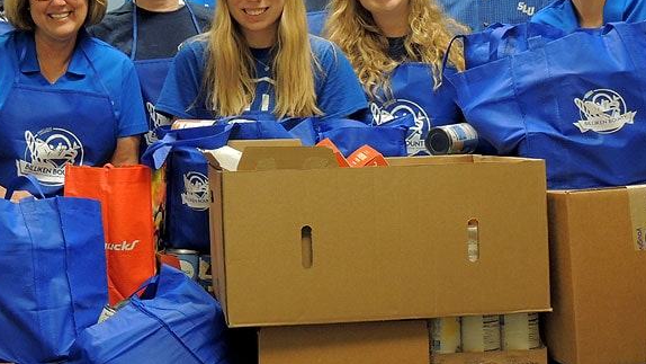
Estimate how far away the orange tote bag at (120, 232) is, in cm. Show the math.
Edge pixels: (105, 165), (116, 304)
Actual size ≈ 35.2 cm
Apparent size = √((116 − 105)² + (304 − 165)²) = 139 px
Focal length ≈ 920 px
Distance from the camera = focal length × actual size / apparent size = 920 × 35.2 / 139 = 233.0 cm
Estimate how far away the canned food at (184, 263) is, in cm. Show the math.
Edge pixels: (165, 250), (198, 281)
Actual size ≈ 11.6 cm
Apparent size = √((198 − 165)² + (281 − 250)²) = 45 px
Distance from the camera = focal length × actual size / apparent size = 920 × 11.6 / 45 = 237.2 cm
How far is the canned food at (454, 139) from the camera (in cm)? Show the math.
Edge pixels: (424, 140), (478, 137)
Actual size ≈ 13.0 cm
Apparent size = √((478 − 424)² + (140 − 137)²) = 54 px
Distance from the camera = focal length × actual size / apparent size = 920 × 13.0 / 54 = 221.5 cm
